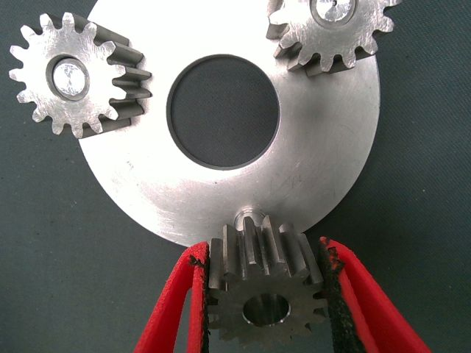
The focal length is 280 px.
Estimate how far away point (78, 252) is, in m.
0.154
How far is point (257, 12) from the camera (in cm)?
11.4
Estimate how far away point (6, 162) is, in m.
0.143
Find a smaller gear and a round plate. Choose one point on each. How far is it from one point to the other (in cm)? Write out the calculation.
Smaller gear: at (82, 79), depth ≈ 9.9 cm
Round plate: at (184, 198), depth ≈ 13.7 cm
Difference across the image ≈ 5.4 cm
Depth difference = 13.7 - 9.9 = 3.8 cm
Distance = √(difference across the image² + depth difference²) = √(5.4² + 3.8²) = 6.6 cm
